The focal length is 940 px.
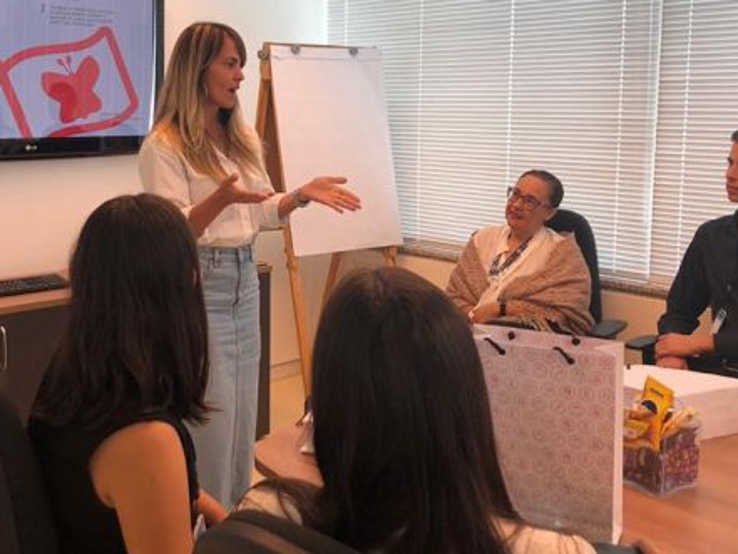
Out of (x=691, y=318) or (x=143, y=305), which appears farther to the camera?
(x=691, y=318)

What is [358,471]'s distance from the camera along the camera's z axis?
98cm

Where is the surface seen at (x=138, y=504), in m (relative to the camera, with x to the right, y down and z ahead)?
(-0.32, 0.31, 1.28)

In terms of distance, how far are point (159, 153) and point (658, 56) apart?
197 cm

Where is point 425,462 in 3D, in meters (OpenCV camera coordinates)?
(0.06, 0.19, 0.97)

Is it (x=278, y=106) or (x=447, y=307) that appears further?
(x=278, y=106)

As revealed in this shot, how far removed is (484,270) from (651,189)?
70 cm

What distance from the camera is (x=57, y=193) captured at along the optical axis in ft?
12.2

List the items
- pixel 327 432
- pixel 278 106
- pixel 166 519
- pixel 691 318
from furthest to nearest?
pixel 278 106 → pixel 691 318 → pixel 166 519 → pixel 327 432

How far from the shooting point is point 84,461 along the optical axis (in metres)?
1.34

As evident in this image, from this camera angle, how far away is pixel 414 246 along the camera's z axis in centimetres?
447

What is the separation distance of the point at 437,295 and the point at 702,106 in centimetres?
270

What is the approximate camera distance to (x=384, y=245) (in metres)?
4.35

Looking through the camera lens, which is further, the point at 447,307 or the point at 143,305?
the point at 143,305

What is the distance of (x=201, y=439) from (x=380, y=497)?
63.4 inches

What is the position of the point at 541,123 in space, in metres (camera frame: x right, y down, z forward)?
(0.71, -0.63, 3.89)

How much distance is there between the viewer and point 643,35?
3.53 m

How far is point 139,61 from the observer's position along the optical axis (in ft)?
12.4

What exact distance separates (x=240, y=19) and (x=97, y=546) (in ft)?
11.0

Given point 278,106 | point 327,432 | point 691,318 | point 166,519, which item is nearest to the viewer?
point 327,432

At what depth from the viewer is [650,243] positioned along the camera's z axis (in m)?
3.61

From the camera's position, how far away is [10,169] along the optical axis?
354cm

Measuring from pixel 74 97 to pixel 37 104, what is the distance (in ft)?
0.52
